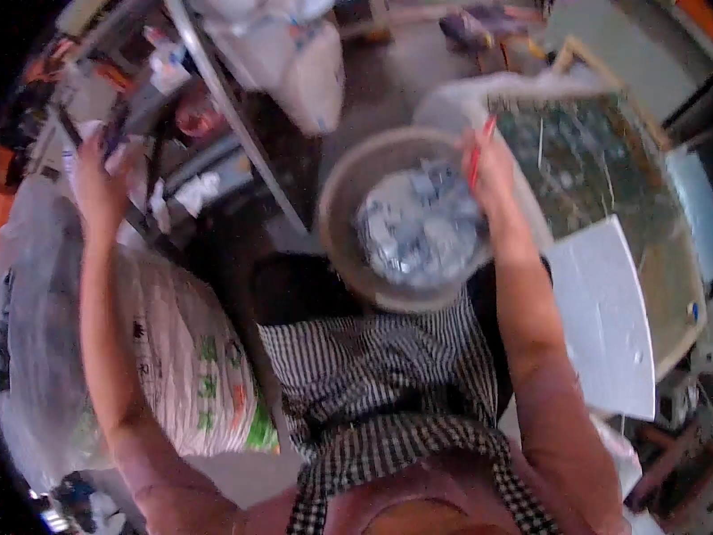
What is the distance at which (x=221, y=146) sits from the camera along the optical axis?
747mm

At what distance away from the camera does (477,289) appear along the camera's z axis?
0.466m

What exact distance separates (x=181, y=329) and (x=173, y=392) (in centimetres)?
16.8

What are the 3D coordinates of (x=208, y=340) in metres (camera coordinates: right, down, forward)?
(-0.429, 0.200, 0.682)

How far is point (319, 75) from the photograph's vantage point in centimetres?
76.4

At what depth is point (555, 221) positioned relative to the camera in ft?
1.949

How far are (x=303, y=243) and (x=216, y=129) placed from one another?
0.516 metres

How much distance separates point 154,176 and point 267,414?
946 mm

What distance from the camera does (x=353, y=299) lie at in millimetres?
812

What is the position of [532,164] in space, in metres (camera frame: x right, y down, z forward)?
(0.503, -0.310, 0.637)

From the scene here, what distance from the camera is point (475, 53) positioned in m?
0.915

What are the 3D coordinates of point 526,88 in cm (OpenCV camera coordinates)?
(54.2, -61.1, 63.7)

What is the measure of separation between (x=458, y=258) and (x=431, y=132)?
1.491 ft

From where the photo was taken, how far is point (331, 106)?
878 mm

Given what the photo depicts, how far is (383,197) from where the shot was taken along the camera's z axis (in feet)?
3.002

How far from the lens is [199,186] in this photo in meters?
0.716
